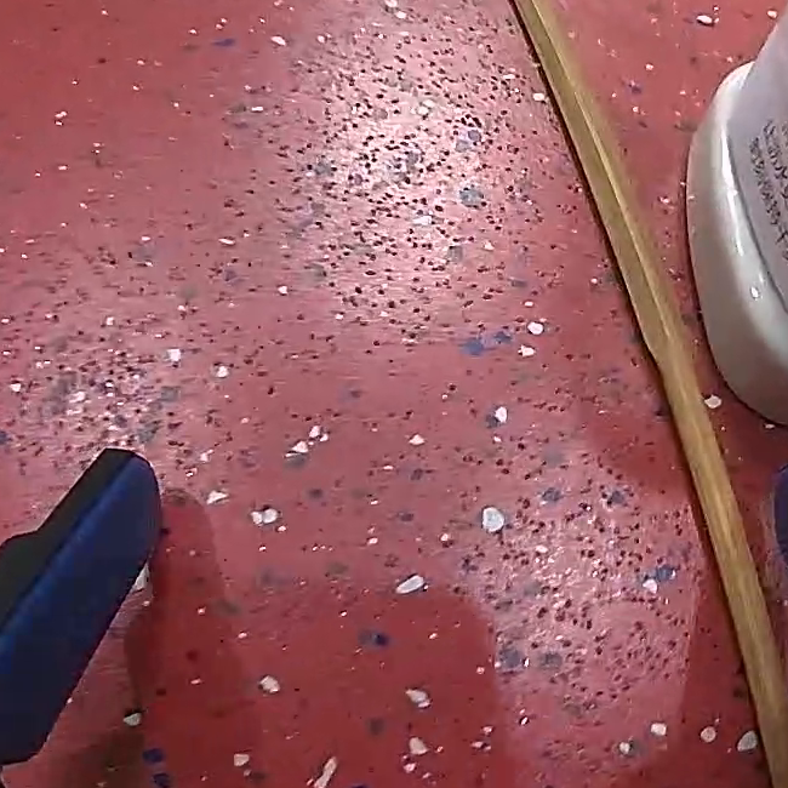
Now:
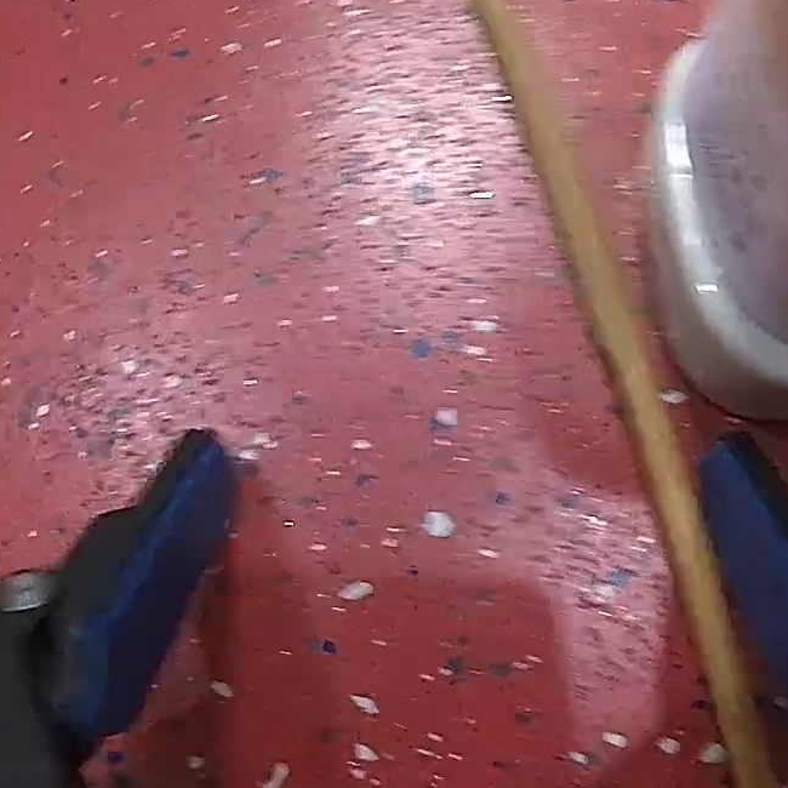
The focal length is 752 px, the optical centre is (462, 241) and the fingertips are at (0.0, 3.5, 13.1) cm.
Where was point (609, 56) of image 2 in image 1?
[649, 74]
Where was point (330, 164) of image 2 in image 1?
[381, 162]
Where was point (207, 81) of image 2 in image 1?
[253, 72]
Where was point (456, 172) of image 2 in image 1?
[505, 178]
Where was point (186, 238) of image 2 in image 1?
[234, 227]
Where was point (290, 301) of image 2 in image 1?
[343, 295]
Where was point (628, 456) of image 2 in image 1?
[672, 457]
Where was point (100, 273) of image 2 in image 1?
[142, 258]
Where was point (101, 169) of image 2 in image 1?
[143, 152]
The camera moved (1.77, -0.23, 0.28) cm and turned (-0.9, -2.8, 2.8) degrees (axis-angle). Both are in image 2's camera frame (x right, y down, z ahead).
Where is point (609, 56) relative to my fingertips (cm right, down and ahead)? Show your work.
Same point in image 1: (649, 74)
Lens distortion: small
Without the rotation = (649, 74) rotated by (0.9, 2.8, -2.8) degrees = (680, 49)
Disparity in x = 680 − 609 = 71 px
Pixels from centre = 680 − 462 = 218 px
Depth = (focal length × move right − pixels from centre × move ahead) ÷ disparity = (752 × 1.77 − 218 × 0.28) ÷ 71 = (1331.04 − 61.04) ÷ 71 = 1270 ÷ 71 = 17.9 cm
Right of the camera ≈ 3.6 cm
Down from the camera ≈ -4.6 cm
Offset = (right, down, depth) − fingertips = (3.6, -4.6, 17.9) − (0.0, 3.5, 13.1) = (3.6, -8.1, 4.8) cm
Would the fingertips close on that exact spot? no
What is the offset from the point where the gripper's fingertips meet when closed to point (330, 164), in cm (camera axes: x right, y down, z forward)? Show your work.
Same point in image 1: (381, 162)
Lens distortion: small
Without the rotation = (381, 162) rotated by (0.9, 2.8, -2.8) degrees = (414, 154)
Disparity in x = 414 − 330 = 84 px
Pixels from centre = 414 − 462 = -48 px
Depth = (focal length × move right − pixels from centre × move ahead) ÷ disparity = (752 × 1.77 − (-48) × 0.28) ÷ 84 = (1331.04 − (-13.44)) ÷ 84 = 1344.48 ÷ 84 = 16.0 cm
Right of the camera = (x − centre x) × depth ÷ focal length = (330 − 462) × 16.0 ÷ 752 = -2.8 cm
Down from the camera = (y − centre y) × depth ÷ focal length = (164 − 241) × 16.0 ÷ 752 = -1.6 cm
Offset = (right, down, depth) − fingertips = (-2.8, -1.6, 16.0) − (0.0, 3.5, 13.1) = (-2.8, -5.1, 2.9) cm
Would the fingertips close on that exact spot? no
